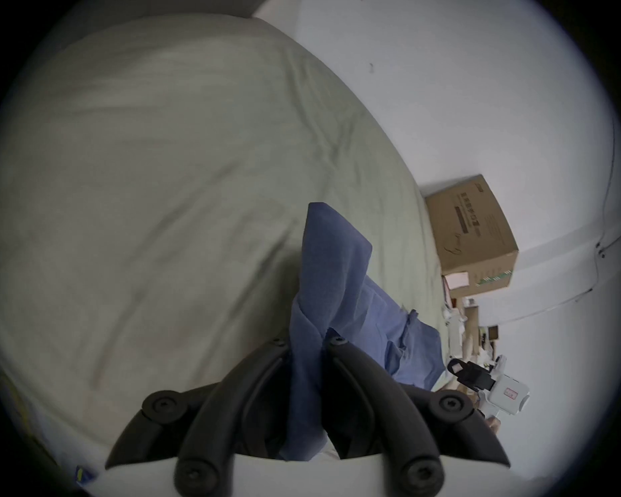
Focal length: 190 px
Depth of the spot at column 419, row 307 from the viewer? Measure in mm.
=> 415 mm.
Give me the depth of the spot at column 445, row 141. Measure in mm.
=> 801 mm.
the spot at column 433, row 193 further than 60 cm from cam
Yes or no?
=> Yes.
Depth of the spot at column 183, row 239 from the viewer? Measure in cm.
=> 10.7 cm.
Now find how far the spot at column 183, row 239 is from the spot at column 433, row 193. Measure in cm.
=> 146.4 cm.
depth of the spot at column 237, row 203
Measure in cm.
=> 14.4 cm.
